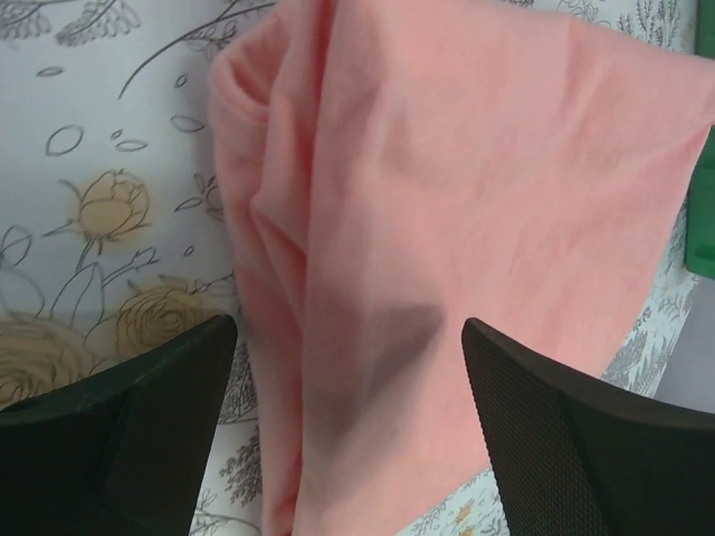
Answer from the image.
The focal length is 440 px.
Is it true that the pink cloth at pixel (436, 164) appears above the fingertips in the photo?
yes
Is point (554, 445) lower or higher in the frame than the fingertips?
lower
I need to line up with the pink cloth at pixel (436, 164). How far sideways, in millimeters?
25 millimeters to the right
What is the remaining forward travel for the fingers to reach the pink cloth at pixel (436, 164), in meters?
0.018 meters
